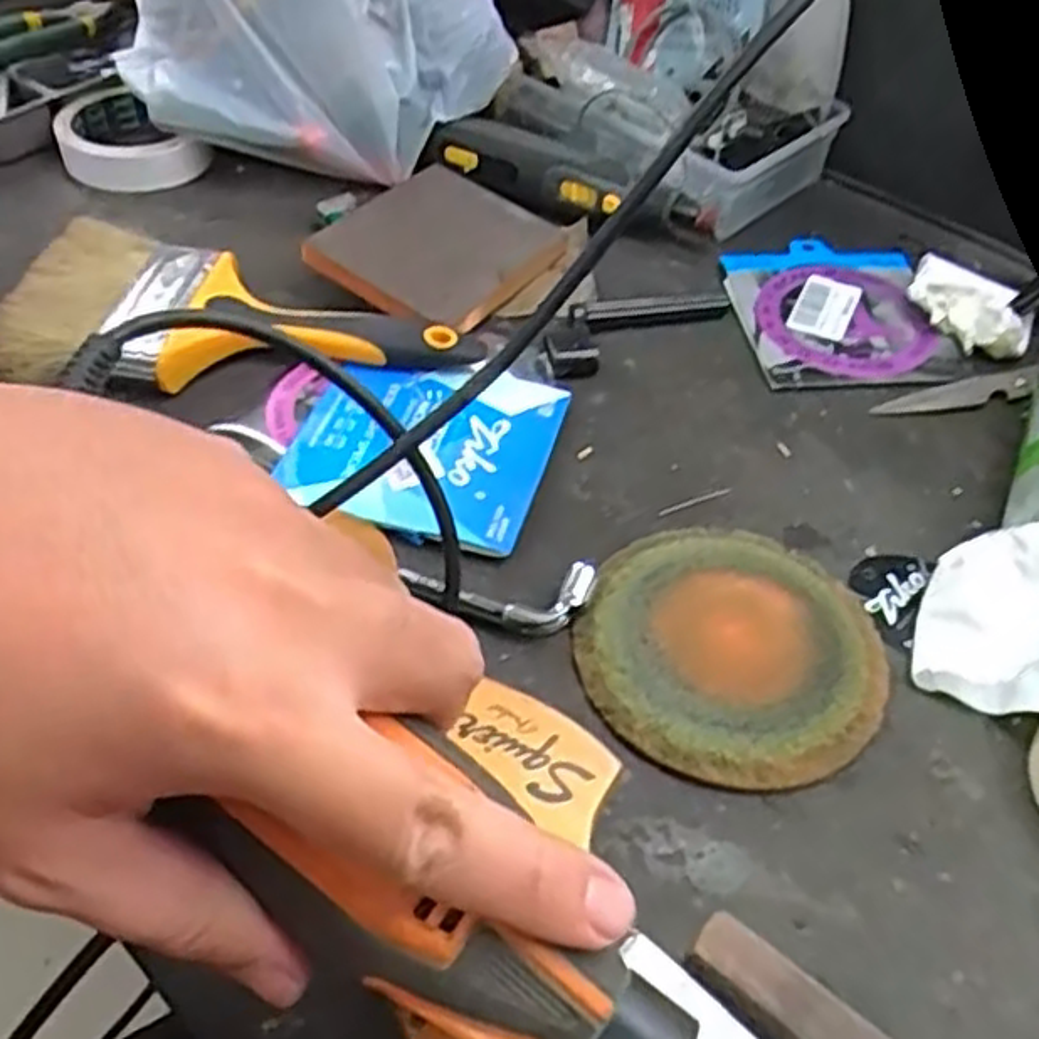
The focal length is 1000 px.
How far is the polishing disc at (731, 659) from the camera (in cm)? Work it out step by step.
Edges: (573, 659), (888, 659)
Actual size ≈ 12.5 cm
Size in pixels = 888 - 573 = 315 px
Distance from the camera = focal length * actual size / size in pixels = 1000 * 12.5 / 315 = 39.7 cm
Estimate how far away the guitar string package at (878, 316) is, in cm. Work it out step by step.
Edges: (719, 259), (970, 371)
Actual size ≈ 15.0 cm
Size in pixels = sqrt((970 - 719)^2 + (371 - 259)^2) = 275 px
Distance from the camera = focal length * actual size / size in pixels = 1000 * 15.0 / 275 = 54.5 cm
